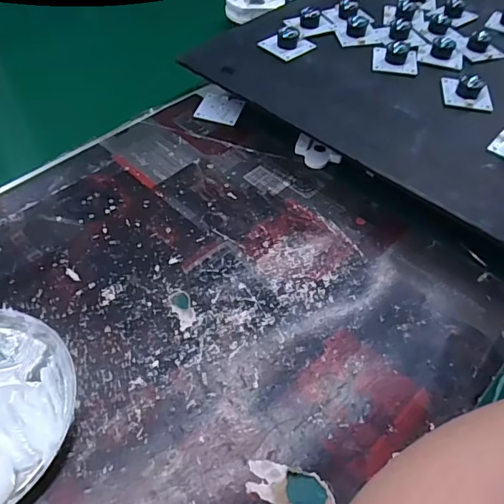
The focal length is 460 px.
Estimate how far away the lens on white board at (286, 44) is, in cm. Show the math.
Edge pixels: (257, 44), (316, 47)
True size ≈ 5.9 cm
Size in the image = √((316 - 257)² + (47 - 44)²) = 59 px
Distance = focal length × true size / size in the image = 460 × 5.9 / 59 = 46.0 cm
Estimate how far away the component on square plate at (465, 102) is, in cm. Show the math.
Edge pixels: (442, 93), (489, 94)
True size ≈ 4.3 cm
Size in the image = √((489 - 442)² + (94 - 93)²) = 47 px
Distance = focal length × true size / size in the image = 460 × 4.3 / 47 = 42.1 cm
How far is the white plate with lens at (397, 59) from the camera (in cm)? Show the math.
Edge pixels: (372, 59), (417, 59)
True size ≈ 4.4 cm
Size in the image = 417 - 372 = 45 px
Distance = focal length × true size / size in the image = 460 × 4.4 / 45 = 45.0 cm
